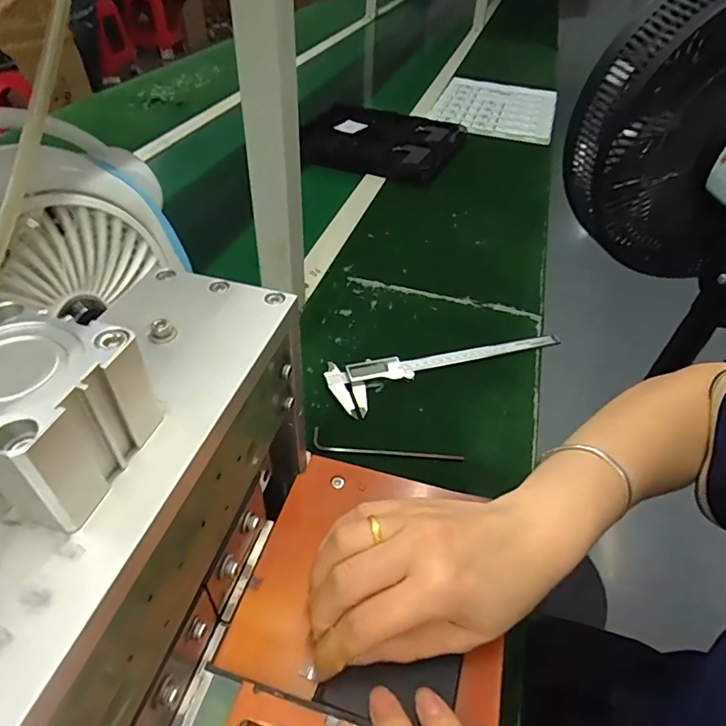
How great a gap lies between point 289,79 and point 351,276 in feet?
0.895

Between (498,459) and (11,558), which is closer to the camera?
(11,558)

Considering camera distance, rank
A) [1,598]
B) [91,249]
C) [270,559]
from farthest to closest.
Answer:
1. [91,249]
2. [270,559]
3. [1,598]

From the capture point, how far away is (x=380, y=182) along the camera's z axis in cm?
87.0

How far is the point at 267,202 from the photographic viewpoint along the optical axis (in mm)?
516

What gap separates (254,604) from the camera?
26.7 cm

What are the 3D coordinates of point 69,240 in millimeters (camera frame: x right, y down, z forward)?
(-214, -89, 364)

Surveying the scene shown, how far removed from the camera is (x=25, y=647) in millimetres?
132

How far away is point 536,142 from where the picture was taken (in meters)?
1.126

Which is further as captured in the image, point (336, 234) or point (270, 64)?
point (336, 234)

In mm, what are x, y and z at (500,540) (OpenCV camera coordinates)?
(69, 90, 252)

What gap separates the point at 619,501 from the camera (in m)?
0.287

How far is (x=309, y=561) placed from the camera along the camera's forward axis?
0.291 metres

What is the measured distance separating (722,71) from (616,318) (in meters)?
0.302

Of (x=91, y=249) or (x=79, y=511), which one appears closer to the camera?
(x=79, y=511)

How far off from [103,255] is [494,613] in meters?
0.362

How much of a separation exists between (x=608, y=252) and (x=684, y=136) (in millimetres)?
142

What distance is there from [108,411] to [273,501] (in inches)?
7.62

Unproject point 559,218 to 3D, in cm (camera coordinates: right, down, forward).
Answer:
(23.9, -17.6, 60.8)

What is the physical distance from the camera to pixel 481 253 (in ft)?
2.568

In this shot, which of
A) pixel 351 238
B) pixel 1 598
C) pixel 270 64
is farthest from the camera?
pixel 351 238

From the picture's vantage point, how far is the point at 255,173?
504 millimetres

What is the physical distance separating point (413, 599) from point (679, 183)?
537mm
